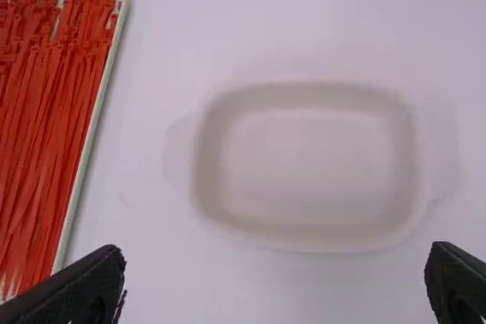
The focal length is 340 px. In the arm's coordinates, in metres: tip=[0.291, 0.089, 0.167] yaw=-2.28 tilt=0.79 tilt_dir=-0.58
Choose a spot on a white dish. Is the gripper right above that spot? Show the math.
White dish: pixel (308, 165)
Where the gripper would land: (310, 255)
Error right in the image ≈ 0.002 m
Error up in the image ≈ 0.079 m
Image right, in the arm's axes = (cos(yaw), sin(yaw)) = (cos(-2.28), sin(-2.28)) = (-0.651, -0.759)
Image up, in the arm's axes = (-sin(yaw), cos(yaw)) = (0.759, -0.651)
Move = error right * image right + error up * image up = 0.002 * (-0.651, -0.759) + 0.079 * (0.759, -0.651) = (0.059, -0.053) m
Target = tip + move = (0.291, 0.089) + (0.059, -0.053) = (0.350, 0.036) m
Length of the move = sqrt(0.059^2 + (-0.053)^2) = 0.079 m
Lined up (within 0.02 m)? 0.079 >= 0.02, so no
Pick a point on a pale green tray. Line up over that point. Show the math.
Pale green tray: pixel (85, 160)
Where the gripper would land: (310, 255)
Error right in the image ≈ -0.220 m
Error up in the image ≈ 0.092 m
Image right, in the arm's axes = (cos(yaw), sin(yaw)) = (cos(-2.28), sin(-2.28)) = (-0.651, -0.759)
Image up, in the arm's axes = (-sin(yaw), cos(yaw)) = (0.759, -0.651)
Move = error right * image right + error up * image up = -0.220 * (-0.651, -0.759) + 0.092 * (0.759, -0.651) = (0.213, 0.107) m
Target = tip + move = (0.291, 0.089) + (0.213, 0.107) = (0.504, 0.196) m
Length of the move = sqrt(0.213^2 + 0.107^2) = 0.238 m
Lined up before moving (within 0.02 m)? 0.238 >= 0.02, so no
